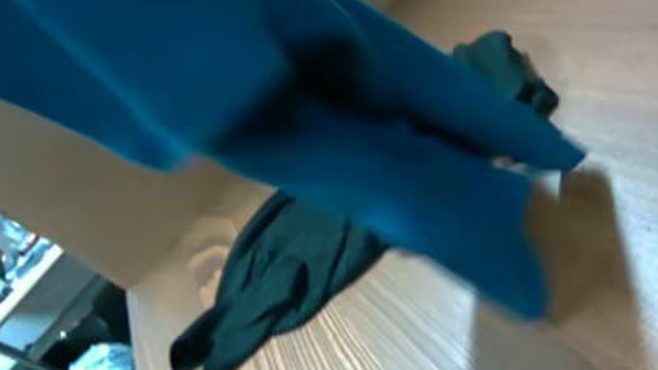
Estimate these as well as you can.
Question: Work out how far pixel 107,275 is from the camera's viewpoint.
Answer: 92 cm

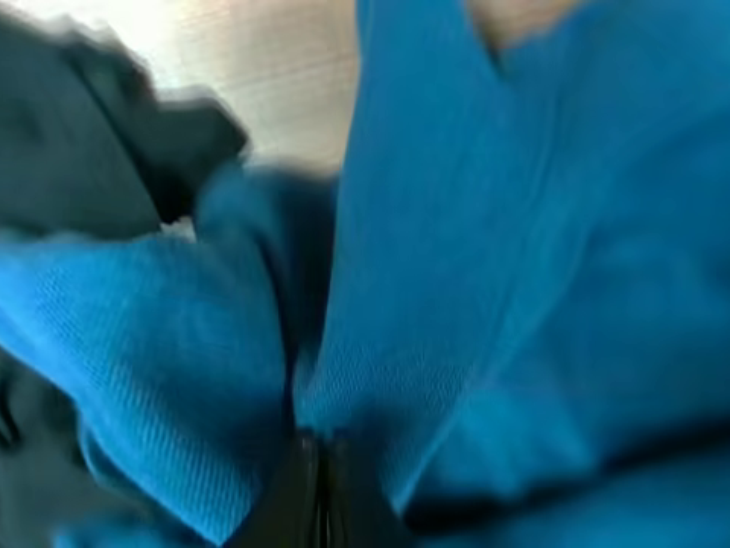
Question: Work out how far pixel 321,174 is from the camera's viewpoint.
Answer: 22 cm

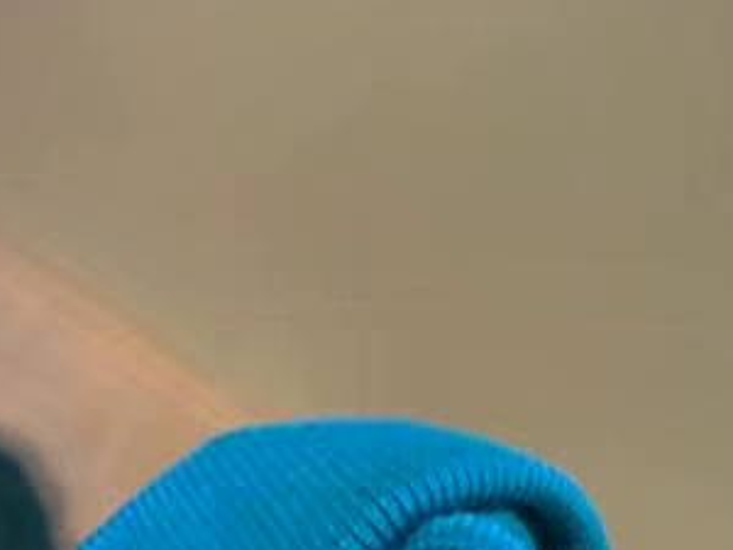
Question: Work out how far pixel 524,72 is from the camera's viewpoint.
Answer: 47 cm

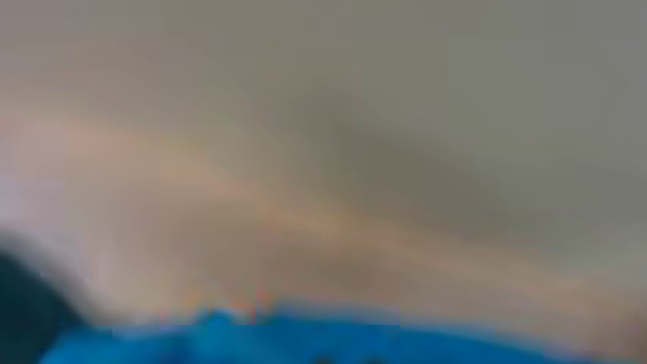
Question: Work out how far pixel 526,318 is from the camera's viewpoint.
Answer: 58 cm

